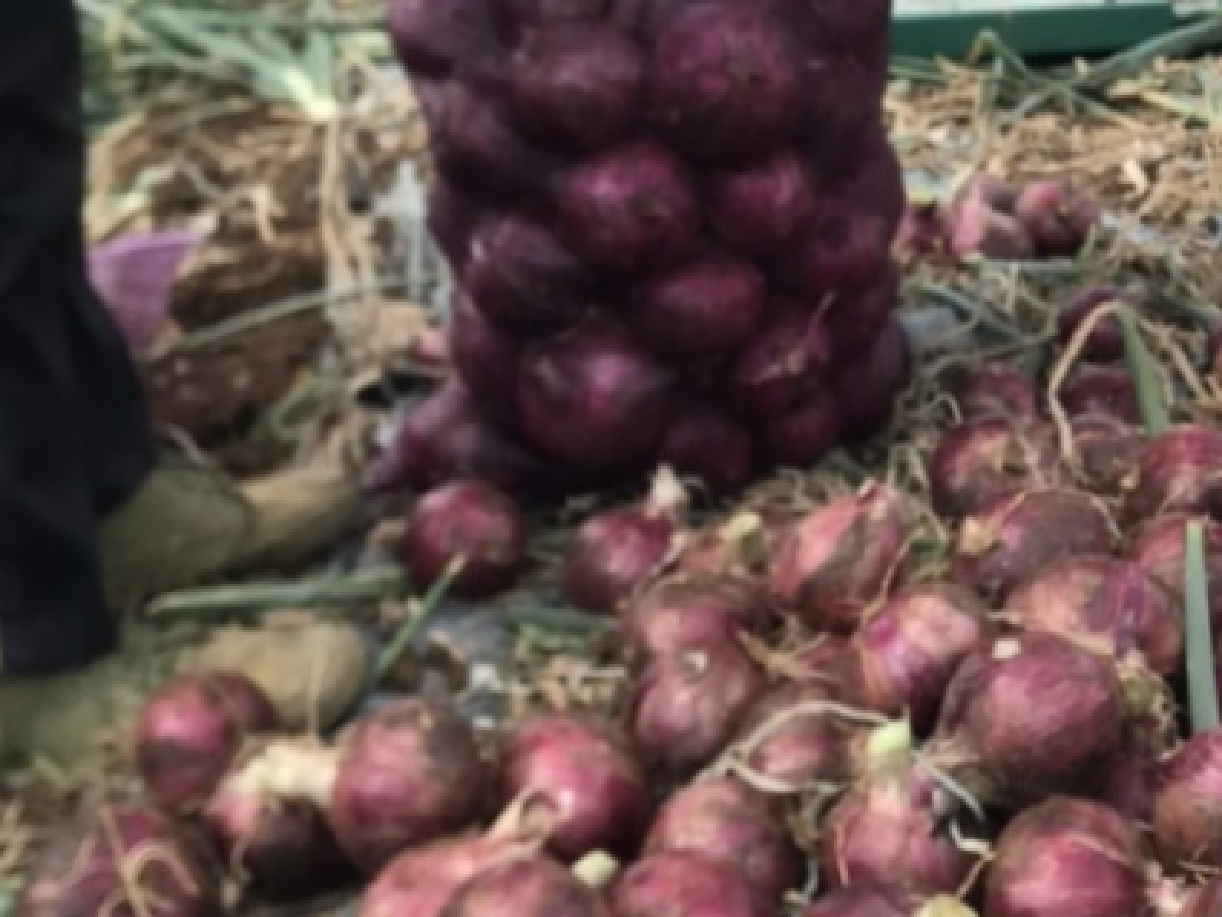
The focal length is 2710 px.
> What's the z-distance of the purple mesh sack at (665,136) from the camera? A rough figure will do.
2.0 meters or so.
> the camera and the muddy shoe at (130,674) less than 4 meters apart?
yep
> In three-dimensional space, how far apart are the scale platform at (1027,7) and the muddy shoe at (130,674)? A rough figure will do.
1.3 meters or so.
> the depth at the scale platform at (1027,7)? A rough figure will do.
Maybe 2.8 meters.
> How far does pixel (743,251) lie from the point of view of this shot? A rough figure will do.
Somewhere near 2.0 meters.
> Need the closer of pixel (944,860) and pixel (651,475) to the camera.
Looks like pixel (944,860).
